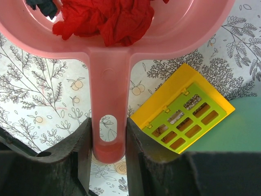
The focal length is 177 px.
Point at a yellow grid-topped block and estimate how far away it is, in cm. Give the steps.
Location: (184, 110)
Edge pixels: (158, 89), (203, 134)
Size in the image = √((203 − 158)² + (134 − 89)²) = 64 px
Actual size ≈ 6.8 cm
Depth = focal length × actual size ÷ size in the image = 177 × 6.8 ÷ 64 = 18.8 cm
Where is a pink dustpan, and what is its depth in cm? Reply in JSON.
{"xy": [108, 85], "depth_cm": 11.2}
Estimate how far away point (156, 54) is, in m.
0.106
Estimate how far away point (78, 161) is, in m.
0.073
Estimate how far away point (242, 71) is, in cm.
19.5
